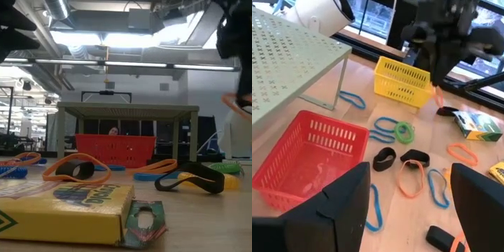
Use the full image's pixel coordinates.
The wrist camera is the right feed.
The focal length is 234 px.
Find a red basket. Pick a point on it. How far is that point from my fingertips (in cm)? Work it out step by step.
Where the fingertips would meet: at (408, 172), depth ≈ 11.0 cm
Red basket: at (309, 154), depth ≈ 37.7 cm
Ahead = object depth - fingertip depth = 37.7 - 11.0 = 26.7 cm
Right of the fingertips ≈ -13.5 cm
Down from the fingertips ≈ 1.7 cm
Total distance = √(ahead² + right² + down²) = √(26.7² + (-13.5)² + 1.7²) = 30.0 cm
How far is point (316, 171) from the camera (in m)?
0.36
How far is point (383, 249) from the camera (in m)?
0.30
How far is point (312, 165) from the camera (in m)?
0.36
